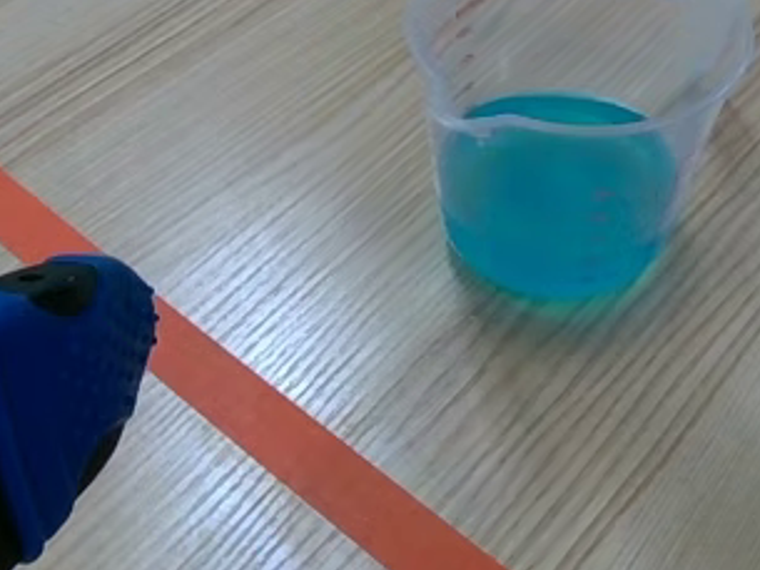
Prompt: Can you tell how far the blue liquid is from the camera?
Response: approx. 27.6 cm

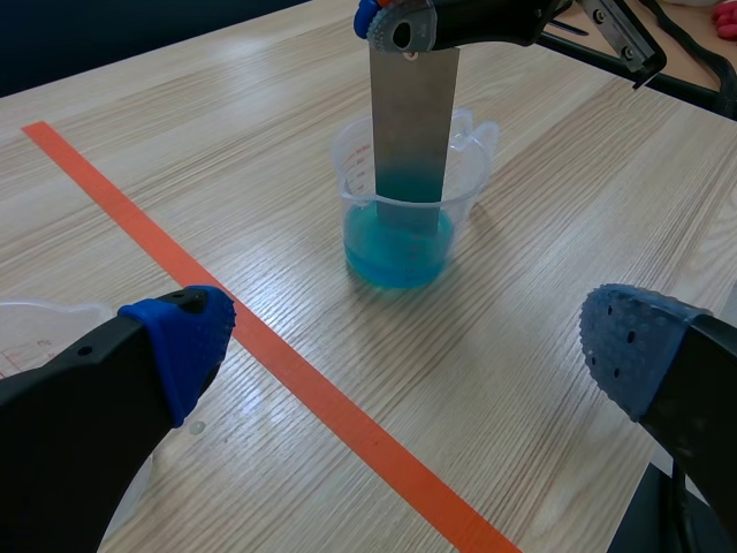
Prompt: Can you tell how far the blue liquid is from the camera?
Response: approx. 28.2 cm

